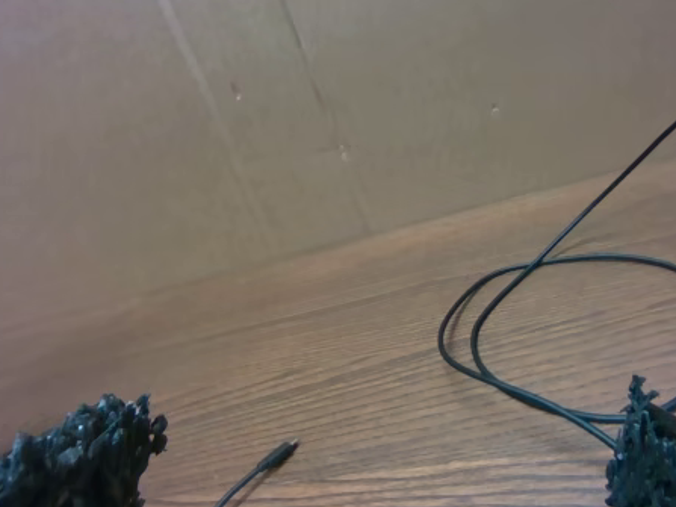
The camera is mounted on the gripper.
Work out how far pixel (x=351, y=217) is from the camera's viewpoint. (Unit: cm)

65.4 cm or so.

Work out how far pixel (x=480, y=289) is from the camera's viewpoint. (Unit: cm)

45.0 cm or so.

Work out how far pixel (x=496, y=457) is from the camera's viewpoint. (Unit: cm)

28.9 cm or so.

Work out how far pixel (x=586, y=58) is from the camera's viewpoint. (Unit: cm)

50.3 cm or so.

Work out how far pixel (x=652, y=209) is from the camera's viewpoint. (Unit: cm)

45.0 cm or so.

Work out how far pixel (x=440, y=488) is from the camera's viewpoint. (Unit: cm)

28.8 cm or so.

